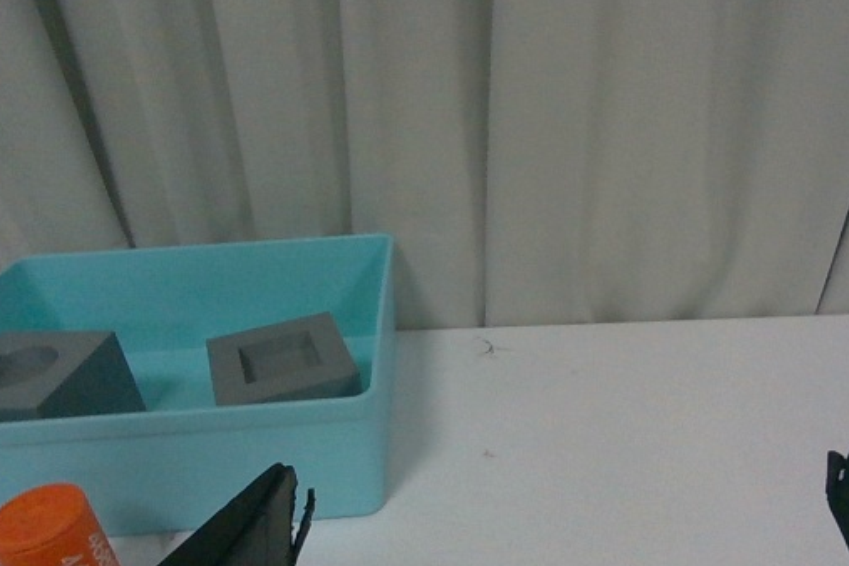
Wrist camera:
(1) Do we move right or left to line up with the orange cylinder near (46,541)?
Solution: left
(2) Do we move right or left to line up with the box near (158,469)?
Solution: left
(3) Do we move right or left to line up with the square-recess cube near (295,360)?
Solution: left
